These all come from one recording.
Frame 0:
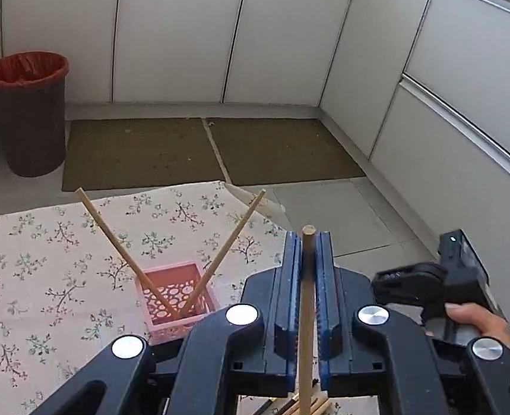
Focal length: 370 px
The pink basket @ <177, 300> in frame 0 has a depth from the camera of 42.2 centimetres.
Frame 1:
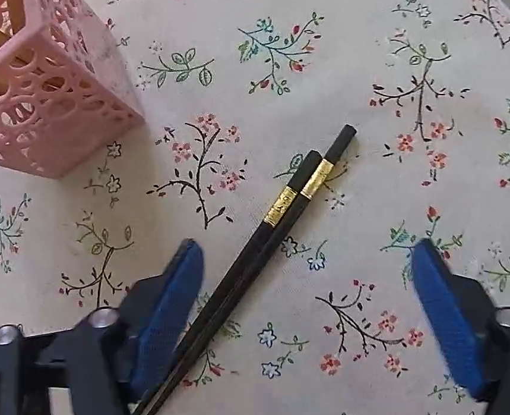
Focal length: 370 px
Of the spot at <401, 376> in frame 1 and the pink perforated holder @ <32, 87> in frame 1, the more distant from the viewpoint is the spot at <401, 376> in frame 1.
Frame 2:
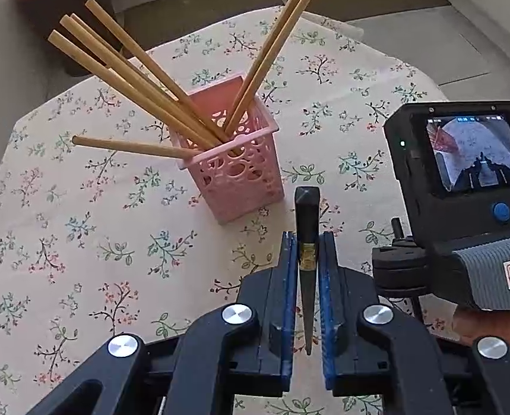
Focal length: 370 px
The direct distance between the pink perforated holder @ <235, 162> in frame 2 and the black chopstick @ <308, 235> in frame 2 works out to 16.5 centimetres.
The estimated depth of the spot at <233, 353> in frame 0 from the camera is 7.6 centimetres.
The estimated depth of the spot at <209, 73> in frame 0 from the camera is 119.7 centimetres.
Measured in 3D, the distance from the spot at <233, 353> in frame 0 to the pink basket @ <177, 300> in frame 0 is 36.6 centimetres.
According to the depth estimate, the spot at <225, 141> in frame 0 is 125.7 centimetres from the camera.
